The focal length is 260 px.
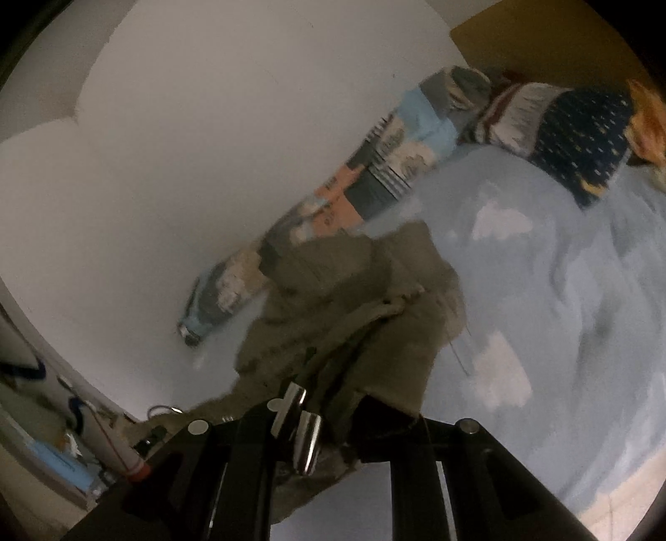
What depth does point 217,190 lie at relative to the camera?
1.275 metres

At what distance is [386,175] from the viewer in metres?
0.746

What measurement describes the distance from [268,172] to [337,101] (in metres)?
0.502

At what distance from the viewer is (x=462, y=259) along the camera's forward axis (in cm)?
40.5

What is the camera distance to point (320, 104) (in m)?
1.042

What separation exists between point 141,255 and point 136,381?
0.698m

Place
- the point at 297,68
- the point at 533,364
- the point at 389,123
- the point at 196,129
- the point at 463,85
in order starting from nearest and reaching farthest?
the point at 533,364, the point at 463,85, the point at 389,123, the point at 297,68, the point at 196,129

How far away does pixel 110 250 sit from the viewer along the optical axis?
96.2cm

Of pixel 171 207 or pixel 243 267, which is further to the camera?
pixel 171 207

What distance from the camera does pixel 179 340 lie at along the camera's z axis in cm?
111.0

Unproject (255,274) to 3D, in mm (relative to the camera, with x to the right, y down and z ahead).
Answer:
(-301, 14, 974)

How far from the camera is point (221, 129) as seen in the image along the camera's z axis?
3.539ft

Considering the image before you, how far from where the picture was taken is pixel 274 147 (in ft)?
3.801

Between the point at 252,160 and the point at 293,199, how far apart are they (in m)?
0.306

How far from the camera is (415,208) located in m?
0.664

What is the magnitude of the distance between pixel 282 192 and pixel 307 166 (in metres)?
0.192

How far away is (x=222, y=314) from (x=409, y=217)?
0.856 meters

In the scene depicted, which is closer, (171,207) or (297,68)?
(297,68)

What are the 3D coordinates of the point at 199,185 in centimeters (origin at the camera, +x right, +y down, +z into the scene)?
(-74.5, -48.9, 124.9)

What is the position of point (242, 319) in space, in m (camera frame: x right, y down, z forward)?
(-0.348, 0.186, 0.927)

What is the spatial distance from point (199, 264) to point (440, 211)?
56.80 inches

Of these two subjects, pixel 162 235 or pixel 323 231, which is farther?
pixel 162 235

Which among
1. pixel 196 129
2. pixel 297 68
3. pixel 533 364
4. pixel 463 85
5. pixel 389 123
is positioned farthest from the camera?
pixel 196 129
